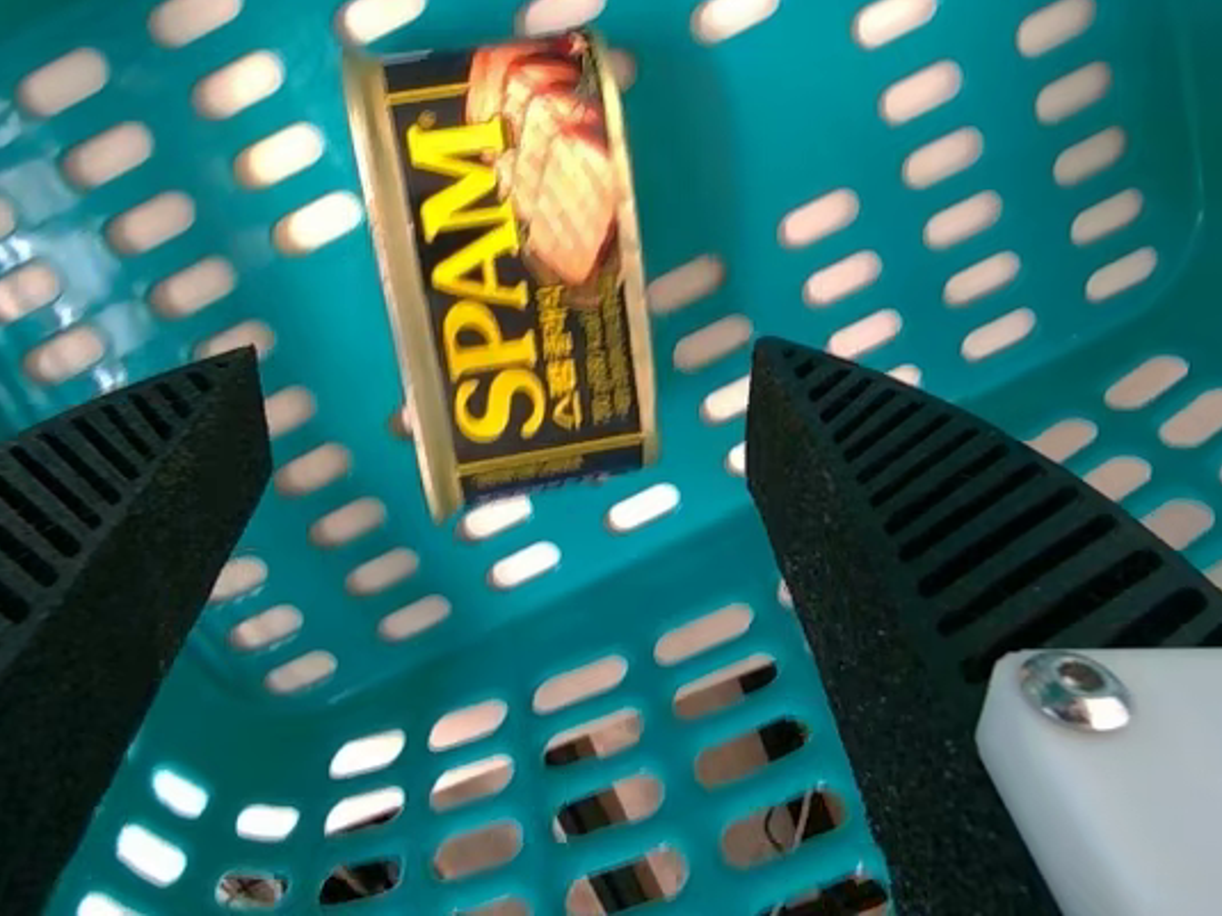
- Please estimate the real-world length of the can, taking its longest visible dimension.
a: 3.4 inches
b: 1.8 inches
c: 6.7 inches
- a
- Compared to 0.79 inches, is the can wider?
a: Yes
b: No
- a
- How far is the can from where the picture was taken?
a: 11.0 inches
b: 6.4 inches
c: 31.9 inches
d: 18.7 inches
- b
